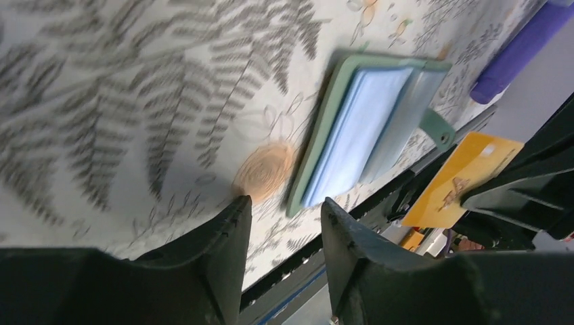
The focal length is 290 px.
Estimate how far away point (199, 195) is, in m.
0.125
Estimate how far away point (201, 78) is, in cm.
9.4
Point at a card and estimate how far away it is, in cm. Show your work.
Pixel: (460, 179)
Edge pixels: (417, 228), (498, 137)
Size in pixels = √((498 − 417)² + (228 − 137)²) = 122 px
Real size ≈ 8.6 cm
Distance from the camera = focal length × real size / size in pixels = 290 × 8.6 / 122 = 20.4 cm
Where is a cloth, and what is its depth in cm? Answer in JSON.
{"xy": [359, 132], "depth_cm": 18.3}
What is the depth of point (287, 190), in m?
0.177
